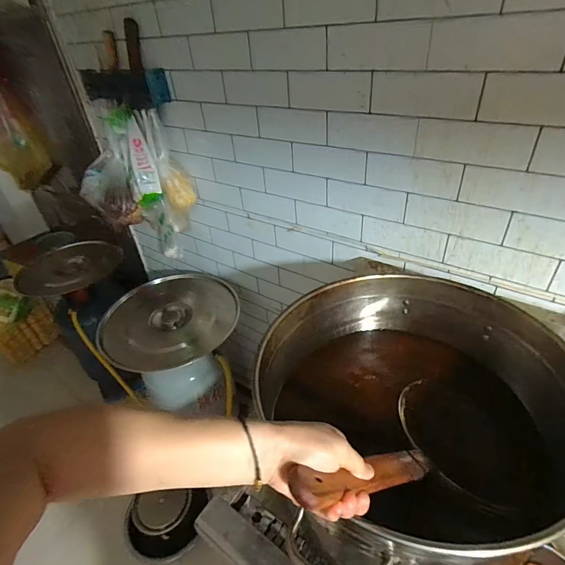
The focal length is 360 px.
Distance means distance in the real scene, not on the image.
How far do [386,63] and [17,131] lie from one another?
1734 mm

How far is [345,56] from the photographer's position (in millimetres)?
681

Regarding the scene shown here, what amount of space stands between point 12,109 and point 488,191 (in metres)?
2.080

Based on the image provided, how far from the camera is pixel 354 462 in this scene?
32.2 cm

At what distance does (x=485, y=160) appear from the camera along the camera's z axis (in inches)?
24.85

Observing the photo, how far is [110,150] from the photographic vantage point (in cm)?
116.7

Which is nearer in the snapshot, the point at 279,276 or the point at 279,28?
the point at 279,28

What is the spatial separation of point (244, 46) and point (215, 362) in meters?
0.868

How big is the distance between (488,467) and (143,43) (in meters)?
1.252

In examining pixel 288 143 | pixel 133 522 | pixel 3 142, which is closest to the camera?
pixel 288 143

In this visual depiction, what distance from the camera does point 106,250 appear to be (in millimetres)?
1595

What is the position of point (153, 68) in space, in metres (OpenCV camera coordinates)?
(-0.355, -0.589, 0.979)

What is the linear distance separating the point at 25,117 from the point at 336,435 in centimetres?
224.8

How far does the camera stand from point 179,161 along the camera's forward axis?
42.90 inches

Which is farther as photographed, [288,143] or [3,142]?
[3,142]

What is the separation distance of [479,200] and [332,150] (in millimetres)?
324

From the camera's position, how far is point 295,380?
2.330 feet

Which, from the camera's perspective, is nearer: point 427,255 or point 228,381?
point 427,255

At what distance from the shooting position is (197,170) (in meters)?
1.099

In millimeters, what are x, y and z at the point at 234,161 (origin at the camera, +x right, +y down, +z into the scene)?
(-133, -339, 996)

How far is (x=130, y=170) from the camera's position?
1153mm

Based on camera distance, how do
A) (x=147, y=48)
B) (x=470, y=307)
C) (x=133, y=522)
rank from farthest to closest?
(x=133, y=522) → (x=147, y=48) → (x=470, y=307)

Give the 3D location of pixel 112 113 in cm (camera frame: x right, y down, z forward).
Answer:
(-54.8, -54.4, 114.5)
